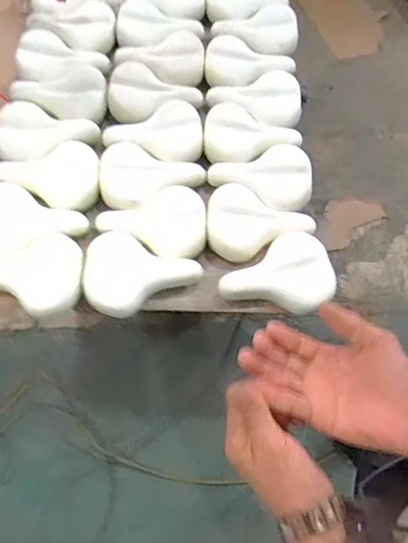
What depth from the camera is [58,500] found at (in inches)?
48.83

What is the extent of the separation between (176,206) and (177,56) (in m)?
0.54

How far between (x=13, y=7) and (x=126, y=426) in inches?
88.47

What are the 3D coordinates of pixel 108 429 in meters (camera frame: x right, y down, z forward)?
(-0.287, 0.476, 1.352)

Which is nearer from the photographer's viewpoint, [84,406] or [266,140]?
[266,140]

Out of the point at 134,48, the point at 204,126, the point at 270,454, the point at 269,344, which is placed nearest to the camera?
the point at 270,454

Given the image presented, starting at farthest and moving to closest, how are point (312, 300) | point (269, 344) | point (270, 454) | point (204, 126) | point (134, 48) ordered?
point (134, 48), point (204, 126), point (312, 300), point (269, 344), point (270, 454)

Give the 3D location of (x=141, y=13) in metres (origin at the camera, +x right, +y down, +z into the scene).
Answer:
(-0.198, -0.817, 1.394)

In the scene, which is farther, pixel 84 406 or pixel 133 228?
pixel 84 406

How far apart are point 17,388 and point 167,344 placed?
0.49m

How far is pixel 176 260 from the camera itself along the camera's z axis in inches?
41.11

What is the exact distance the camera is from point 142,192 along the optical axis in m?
1.12

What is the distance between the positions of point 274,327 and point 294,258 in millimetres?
610

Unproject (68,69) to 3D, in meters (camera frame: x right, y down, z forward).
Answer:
(-0.370, -0.551, 1.204)

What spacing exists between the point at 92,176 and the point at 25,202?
17.8 cm

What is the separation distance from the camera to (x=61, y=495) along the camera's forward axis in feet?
4.09

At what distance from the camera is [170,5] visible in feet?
4.93

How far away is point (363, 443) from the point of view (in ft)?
1.23

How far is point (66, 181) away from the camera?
111.9 cm

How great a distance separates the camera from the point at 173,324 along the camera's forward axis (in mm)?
1518

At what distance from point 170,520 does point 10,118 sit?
120.2cm

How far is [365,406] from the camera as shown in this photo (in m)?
0.38

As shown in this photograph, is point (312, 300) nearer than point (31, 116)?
Yes
